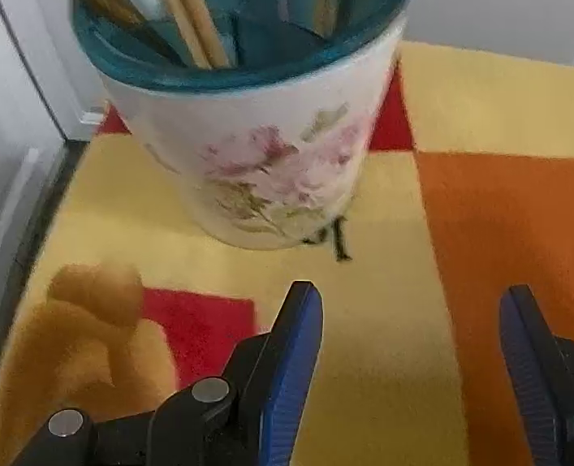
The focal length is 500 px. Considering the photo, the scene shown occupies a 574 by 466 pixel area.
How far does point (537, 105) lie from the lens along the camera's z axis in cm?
26.0

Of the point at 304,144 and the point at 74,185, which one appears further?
the point at 74,185

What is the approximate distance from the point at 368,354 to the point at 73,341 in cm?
13.3

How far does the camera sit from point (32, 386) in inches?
8.03

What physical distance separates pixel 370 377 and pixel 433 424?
3.2 centimetres

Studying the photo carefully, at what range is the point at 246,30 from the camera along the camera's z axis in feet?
0.537

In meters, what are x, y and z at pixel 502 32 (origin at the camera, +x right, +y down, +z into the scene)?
(0.243, -0.232, 0.505)

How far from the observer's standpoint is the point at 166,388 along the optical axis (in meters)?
0.202

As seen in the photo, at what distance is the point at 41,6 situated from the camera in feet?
1.940

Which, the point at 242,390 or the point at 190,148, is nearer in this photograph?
the point at 242,390

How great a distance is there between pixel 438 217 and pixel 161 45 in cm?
14.7

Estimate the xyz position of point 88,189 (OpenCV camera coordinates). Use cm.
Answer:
(-10.8, -2.0, 25.5)

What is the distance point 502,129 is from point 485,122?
1.0 cm

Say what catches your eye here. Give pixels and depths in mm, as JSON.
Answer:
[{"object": "floral cup", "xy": [261, 103], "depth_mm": 133}]

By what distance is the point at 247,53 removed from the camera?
167 millimetres

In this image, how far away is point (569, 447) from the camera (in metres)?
0.067

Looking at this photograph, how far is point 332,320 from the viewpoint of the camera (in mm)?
211
